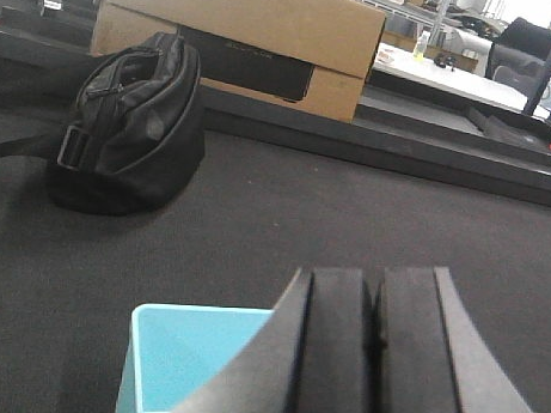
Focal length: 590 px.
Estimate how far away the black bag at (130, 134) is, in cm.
69.4
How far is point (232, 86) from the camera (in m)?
1.109
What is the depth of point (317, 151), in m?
1.154
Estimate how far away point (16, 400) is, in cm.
45.4
